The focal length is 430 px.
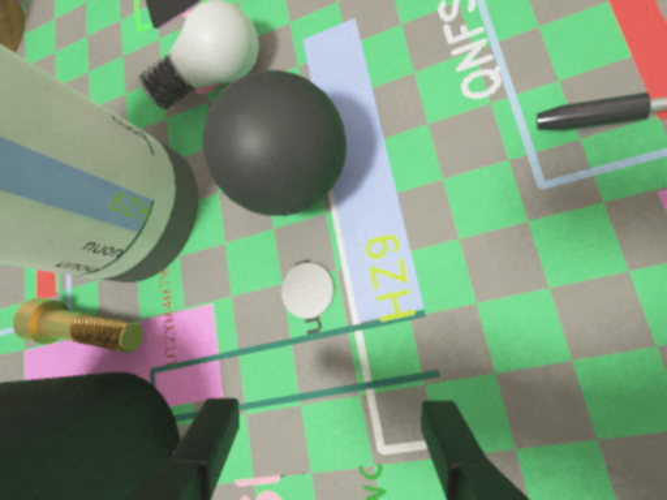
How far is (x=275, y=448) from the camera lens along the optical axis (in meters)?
0.148

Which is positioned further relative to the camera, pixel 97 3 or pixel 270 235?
pixel 97 3

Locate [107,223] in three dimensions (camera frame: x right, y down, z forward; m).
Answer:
(-0.074, -0.009, 0.140)

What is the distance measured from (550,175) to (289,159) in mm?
83

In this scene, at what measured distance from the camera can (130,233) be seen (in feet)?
0.493

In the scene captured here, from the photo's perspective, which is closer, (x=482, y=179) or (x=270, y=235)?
(x=482, y=179)

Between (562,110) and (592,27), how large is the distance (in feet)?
0.114

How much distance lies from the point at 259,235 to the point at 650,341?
130 mm

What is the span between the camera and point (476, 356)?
0.438ft

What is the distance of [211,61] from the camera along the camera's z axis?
0.534 ft

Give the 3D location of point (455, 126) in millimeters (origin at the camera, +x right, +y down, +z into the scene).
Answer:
(42, -43, 150)

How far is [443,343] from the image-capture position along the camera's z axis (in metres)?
0.137

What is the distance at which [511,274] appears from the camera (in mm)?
135

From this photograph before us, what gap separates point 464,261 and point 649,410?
0.063m

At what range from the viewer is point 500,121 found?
14.5cm

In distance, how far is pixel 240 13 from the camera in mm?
163

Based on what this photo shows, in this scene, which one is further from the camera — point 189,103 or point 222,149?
point 189,103
